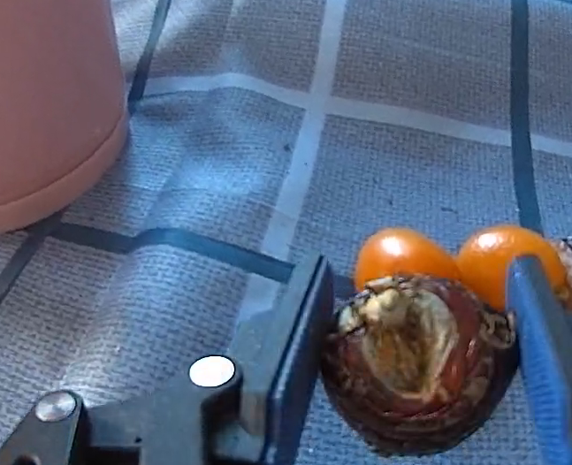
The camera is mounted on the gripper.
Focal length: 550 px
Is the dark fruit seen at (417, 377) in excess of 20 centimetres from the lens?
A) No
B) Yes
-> A
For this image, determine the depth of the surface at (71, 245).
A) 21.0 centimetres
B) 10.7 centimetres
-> A
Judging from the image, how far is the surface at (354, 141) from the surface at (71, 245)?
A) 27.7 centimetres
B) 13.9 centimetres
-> B
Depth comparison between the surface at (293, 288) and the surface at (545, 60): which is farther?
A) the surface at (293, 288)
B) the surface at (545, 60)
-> B
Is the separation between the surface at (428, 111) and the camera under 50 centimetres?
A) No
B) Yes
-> B
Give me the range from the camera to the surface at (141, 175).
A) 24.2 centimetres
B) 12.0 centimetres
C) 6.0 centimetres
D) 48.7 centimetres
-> A
